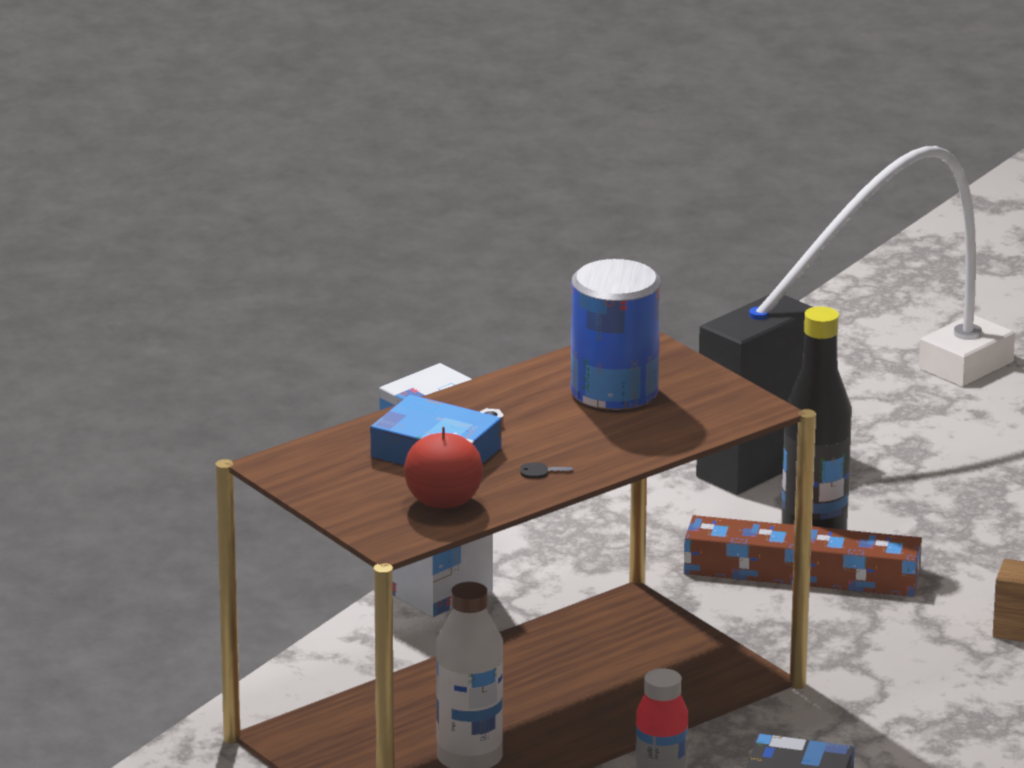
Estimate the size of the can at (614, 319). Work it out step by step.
Real size ≈ 12.7 cm
Opposite edges: (613, 411), (616, 259)
Apparent size = √((616 − 613)² + (411 − 259)²) = 152 px
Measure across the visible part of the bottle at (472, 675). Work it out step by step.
Real size ≈ 5.4 cm
Opposite edges: (436, 675), (502, 675)
Apparent size = 502 − 436 = 66 px
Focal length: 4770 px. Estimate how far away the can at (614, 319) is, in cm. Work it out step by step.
Distance = focal length × real size ÷ apparent size = 4770 × 12.7 ÷ 152 = 398.5 cm
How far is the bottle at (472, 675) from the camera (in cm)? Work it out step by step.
Distance = focal length × real size ÷ apparent size = 4770 × 5.4 ÷ 66 = 390.3 cm
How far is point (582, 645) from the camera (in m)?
4.15
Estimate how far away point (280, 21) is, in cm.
749.3
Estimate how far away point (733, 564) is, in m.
4.26
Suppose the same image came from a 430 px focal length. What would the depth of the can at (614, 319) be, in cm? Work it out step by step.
Distance = focal length × real size ÷ apparent size = 430 × 12.7 ÷ 152 = 35.9 cm
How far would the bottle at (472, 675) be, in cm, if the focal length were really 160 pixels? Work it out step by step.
Distance = focal length × real size ÷ apparent size = 160 × 5.4 ÷ 66 = 13.1 cm
